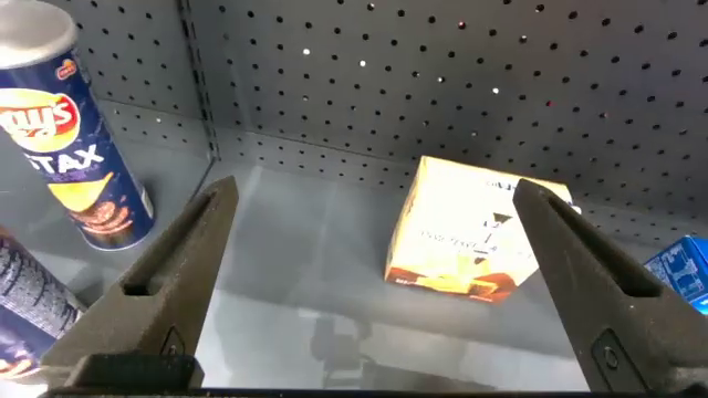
> At what distance from the camera does point (538, 82) appear? Roughly is fine.
312 mm
> What is the distance between the camera and point (668, 145)? Roughly is fine.
332 mm
> What's the distance to point (62, 228) from the camera position? Roughly is fine.
385 mm
> Need depth of point (331, 132) from the camera. Roughly is fine.
391 mm
> How far does point (383, 152) sit from point (482, 316)? Roughly is fine.
203 mm
> How far into the scene is point (440, 337), counting from the camera? Roughly is fine.
355 mm
> Estimate the distance from the camera to point (383, 152). Roughly is fine.
401 mm
